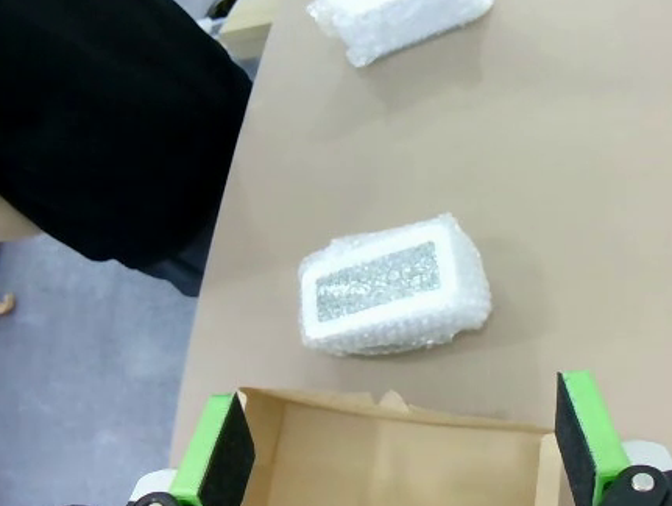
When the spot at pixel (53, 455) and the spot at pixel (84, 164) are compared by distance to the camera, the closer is the spot at pixel (84, 164).
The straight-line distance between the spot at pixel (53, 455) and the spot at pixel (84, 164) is 64.5 inches.
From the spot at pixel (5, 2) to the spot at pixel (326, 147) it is 14.4 inches.
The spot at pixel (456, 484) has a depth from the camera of 16.7 inches.
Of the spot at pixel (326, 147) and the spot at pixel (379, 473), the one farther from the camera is the spot at pixel (326, 147).
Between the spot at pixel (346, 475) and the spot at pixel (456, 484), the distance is 3.7 inches.
